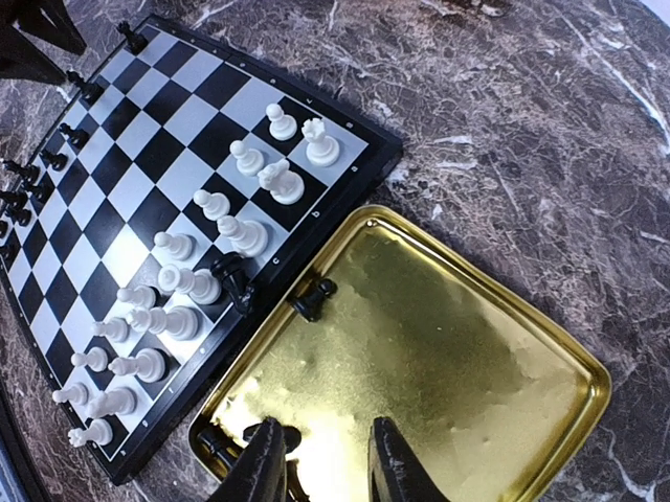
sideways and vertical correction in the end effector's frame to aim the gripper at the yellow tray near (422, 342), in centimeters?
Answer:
The alignment correction needed for the yellow tray near (422, 342) in the tool frame is 4.9 cm right and 3.0 cm down.
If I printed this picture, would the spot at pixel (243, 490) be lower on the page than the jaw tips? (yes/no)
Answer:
Yes.
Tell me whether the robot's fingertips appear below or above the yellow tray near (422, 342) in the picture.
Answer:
The robot's fingertips appear below the yellow tray near (422, 342) in the picture.
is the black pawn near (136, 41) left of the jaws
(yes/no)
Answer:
Yes
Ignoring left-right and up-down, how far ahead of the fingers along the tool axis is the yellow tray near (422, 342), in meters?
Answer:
Projected onto the approach axis, the distance from the fingertips to the yellow tray near (422, 342) comes to 0.076 m.
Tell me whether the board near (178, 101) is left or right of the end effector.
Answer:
To line up with the board near (178, 101), the gripper must shift left.
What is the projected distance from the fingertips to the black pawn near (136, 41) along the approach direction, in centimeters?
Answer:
The approach depth from the fingertips to the black pawn near (136, 41) is about 24.0 cm.
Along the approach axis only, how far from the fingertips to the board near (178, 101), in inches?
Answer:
Depth-wise, along the approach, the board near (178, 101) lies in front of the fingers by 7.3 in.
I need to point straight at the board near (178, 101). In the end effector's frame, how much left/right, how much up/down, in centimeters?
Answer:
The in-plane displacement from the gripper axis to the board near (178, 101) amounts to 10.4 cm left and 8.6 cm up.
